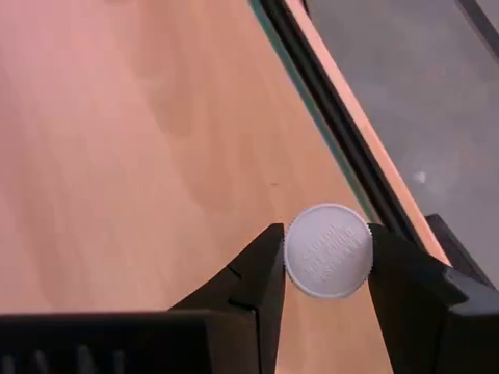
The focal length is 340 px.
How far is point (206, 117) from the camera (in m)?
0.195
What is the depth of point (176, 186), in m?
0.184
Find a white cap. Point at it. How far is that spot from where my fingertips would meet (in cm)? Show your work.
Where the fingertips would meet: pixel (333, 243), depth ≈ 10.9 cm
White cap: pixel (327, 244), depth ≈ 9.5 cm
Ahead = object depth - fingertip depth = 9.5 - 10.9 = -1.4 cm
Right of the fingertips ≈ -0.3 cm
Down from the fingertips ≈ -0.2 cm
Distance = sqrt(ahead^2 + right^2 + down^2) = sqrt((-1.4)^2 + (-0.3)^2 + (-0.2)^2) = 1.4 cm
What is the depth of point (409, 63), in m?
1.358
